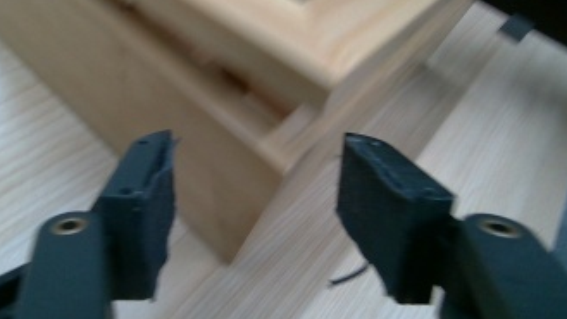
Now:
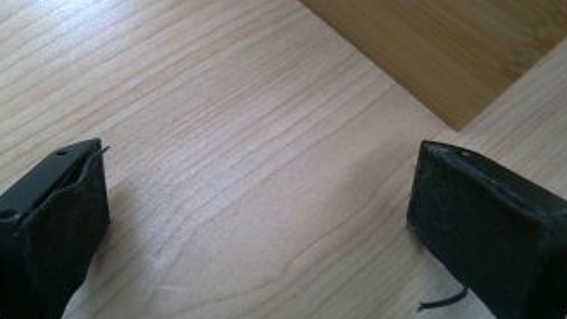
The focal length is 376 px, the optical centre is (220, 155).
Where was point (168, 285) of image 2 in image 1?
out of view
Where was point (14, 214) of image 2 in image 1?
on the gripper
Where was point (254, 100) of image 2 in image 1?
hidden
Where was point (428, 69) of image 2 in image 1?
[202, 226]
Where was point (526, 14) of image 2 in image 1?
[234, 210]
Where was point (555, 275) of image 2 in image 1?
on the gripper
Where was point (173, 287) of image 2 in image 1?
out of view
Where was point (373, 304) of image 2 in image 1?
out of view
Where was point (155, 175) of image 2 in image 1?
out of view
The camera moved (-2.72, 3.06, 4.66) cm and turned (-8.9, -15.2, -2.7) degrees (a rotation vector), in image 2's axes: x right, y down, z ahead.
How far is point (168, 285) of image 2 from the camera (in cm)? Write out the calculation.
Match in image 1: out of view, so can't triangulate
Depth by eye ≈ 9.4 cm
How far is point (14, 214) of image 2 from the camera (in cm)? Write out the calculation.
Match in image 1: it moves with the camera, so can't triangulate
Depth by eye ≈ 6.1 cm
